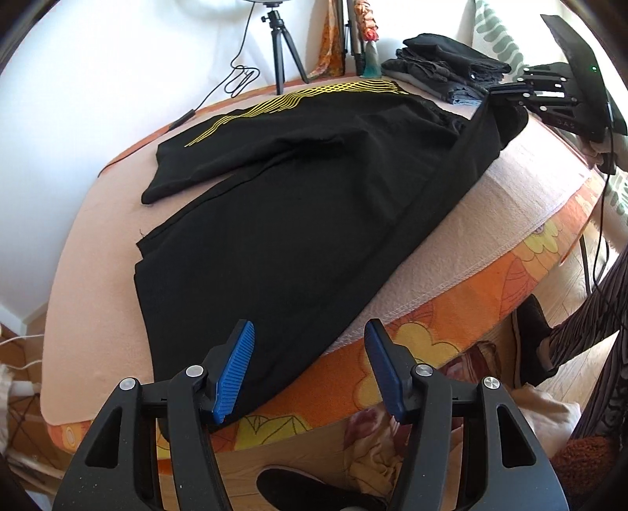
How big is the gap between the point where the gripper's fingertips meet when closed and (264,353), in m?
0.034

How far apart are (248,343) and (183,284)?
0.306ft

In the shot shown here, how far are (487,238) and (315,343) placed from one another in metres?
0.171

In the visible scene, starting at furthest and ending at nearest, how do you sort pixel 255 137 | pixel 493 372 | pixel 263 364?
pixel 493 372
pixel 255 137
pixel 263 364

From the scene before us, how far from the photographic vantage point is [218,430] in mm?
116

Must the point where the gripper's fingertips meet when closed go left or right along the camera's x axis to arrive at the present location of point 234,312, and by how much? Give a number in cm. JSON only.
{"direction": "left", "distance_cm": 4.9}

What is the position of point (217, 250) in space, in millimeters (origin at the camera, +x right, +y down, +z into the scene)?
(-74, -8, 182)

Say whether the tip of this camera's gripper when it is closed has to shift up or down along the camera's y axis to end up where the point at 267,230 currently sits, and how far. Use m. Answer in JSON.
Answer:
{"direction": "up", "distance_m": 0.059}

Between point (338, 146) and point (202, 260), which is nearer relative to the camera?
point (202, 260)

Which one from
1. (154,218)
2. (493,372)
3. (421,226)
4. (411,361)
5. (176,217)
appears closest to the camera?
(411,361)

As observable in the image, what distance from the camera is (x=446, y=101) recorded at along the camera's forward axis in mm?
365

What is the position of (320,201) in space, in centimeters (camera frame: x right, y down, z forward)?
(0.9, -5.1, 20.2)

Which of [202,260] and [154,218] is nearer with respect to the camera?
[202,260]

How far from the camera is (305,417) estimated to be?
0.118m

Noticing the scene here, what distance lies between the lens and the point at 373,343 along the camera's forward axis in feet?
0.315

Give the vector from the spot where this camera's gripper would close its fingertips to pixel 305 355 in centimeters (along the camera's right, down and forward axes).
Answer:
(-0.2, 2.0, 0.3)

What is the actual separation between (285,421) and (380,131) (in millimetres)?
298

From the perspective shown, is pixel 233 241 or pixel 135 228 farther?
pixel 135 228

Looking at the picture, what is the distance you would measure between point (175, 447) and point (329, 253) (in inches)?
5.82

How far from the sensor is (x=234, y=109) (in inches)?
16.18

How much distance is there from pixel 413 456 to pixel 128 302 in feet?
0.783

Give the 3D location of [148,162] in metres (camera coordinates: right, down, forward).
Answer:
(-0.294, -0.179, 0.342)

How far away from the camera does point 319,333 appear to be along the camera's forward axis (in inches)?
5.48

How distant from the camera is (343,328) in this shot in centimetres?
14.2

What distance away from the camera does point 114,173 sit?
0.370 meters

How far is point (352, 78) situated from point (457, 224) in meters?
0.507

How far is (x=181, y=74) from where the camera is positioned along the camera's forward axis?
1.279 ft
